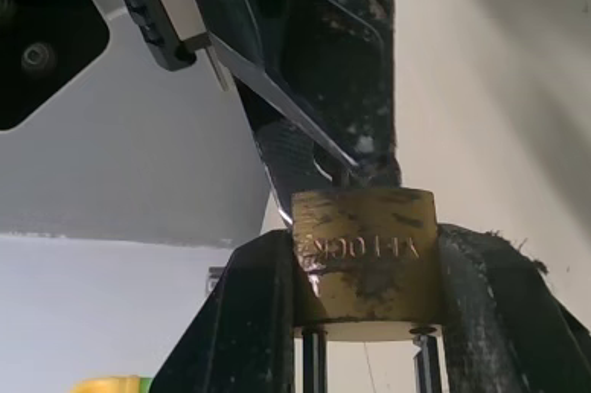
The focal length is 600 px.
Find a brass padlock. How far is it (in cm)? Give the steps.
Location: (366, 242)
Edges: (299, 265), (439, 263)
Span in the image = √((439 − 299)² + (265 − 263)²) = 140 px
True span ≈ 2.1 cm
Depth = focal length × true span / span in the image = 600 × 2.1 / 140 = 9.0 cm
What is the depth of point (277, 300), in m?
0.075
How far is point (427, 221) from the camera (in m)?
0.092
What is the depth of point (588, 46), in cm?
19.9
